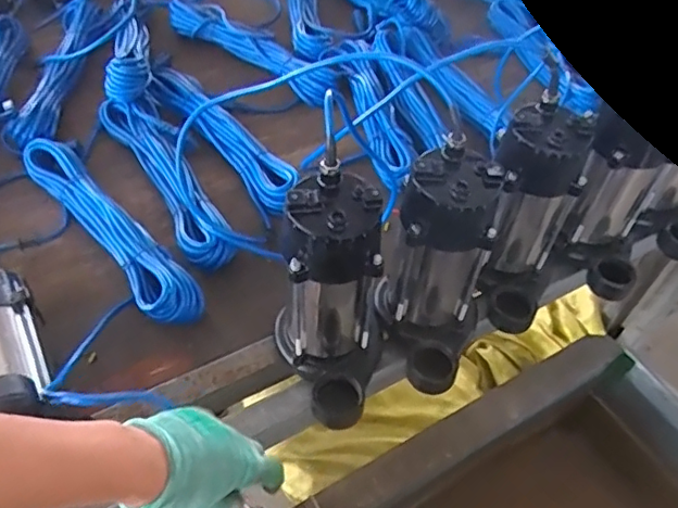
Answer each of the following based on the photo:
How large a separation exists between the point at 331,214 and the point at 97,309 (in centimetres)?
36.5

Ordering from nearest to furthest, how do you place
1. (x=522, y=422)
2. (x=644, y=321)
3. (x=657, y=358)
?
(x=522, y=422) → (x=644, y=321) → (x=657, y=358)

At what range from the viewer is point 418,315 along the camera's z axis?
0.688 metres

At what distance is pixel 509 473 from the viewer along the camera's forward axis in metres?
0.808

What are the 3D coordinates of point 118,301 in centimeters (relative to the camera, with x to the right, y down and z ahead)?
(-26.2, 5.6, 72.2)

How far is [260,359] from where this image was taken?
27.12 inches

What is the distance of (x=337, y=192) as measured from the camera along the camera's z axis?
0.553 meters

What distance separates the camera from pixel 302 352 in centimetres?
64.7

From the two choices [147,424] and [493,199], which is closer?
[147,424]

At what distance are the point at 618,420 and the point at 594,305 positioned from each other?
616 millimetres

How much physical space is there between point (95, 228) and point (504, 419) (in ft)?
1.754

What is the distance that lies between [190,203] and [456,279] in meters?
0.365

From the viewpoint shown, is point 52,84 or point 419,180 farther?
point 52,84

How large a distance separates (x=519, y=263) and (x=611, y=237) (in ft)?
0.464

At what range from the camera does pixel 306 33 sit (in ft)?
3.406

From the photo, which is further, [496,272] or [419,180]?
[496,272]

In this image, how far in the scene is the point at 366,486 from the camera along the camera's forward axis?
1.977ft

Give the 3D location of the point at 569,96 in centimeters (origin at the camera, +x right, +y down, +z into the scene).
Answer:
(37.3, -25.5, 97.7)

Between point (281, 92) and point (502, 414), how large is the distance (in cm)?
58.2

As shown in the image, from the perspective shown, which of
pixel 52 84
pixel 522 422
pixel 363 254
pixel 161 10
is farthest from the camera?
pixel 161 10

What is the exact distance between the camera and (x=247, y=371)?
68.3cm

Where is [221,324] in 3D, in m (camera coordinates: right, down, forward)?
(-0.137, 0.082, 0.706)

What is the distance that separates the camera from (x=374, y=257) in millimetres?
551
